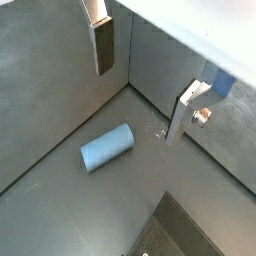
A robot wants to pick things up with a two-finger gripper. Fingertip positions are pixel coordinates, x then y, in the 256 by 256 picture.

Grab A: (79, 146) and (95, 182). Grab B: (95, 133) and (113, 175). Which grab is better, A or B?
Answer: B

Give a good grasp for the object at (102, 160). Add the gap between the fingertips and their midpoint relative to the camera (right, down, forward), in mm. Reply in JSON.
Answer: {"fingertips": [[92, 135], [127, 164]], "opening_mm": 88, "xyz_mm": [-32, 31, 318]}

